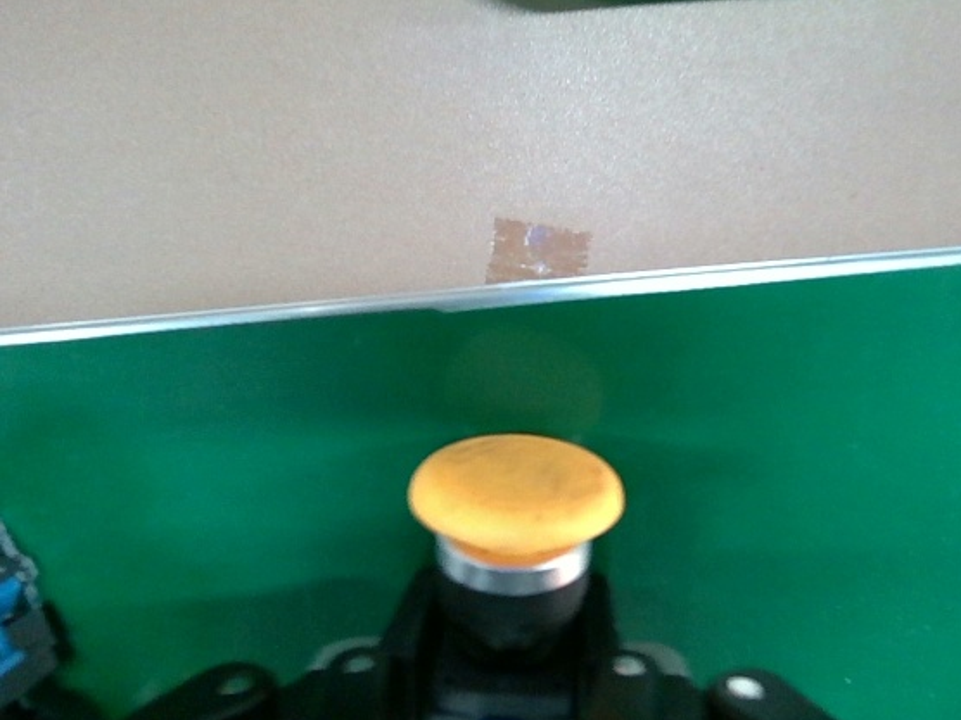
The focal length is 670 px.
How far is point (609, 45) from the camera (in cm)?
18.9
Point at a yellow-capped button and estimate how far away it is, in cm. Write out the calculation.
Pixel: (515, 498)
Opposite edges: (408, 499), (623, 499)
Apparent span = 623 - 408 = 215 px
True span ≈ 4.1 cm
Distance = focal length · true span / apparent span = 670 · 4.1 / 215 = 12.8 cm
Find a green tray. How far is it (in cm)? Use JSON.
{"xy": [858, 456], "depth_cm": 14.0}
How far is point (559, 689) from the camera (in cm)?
12.6
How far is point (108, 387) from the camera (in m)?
0.136
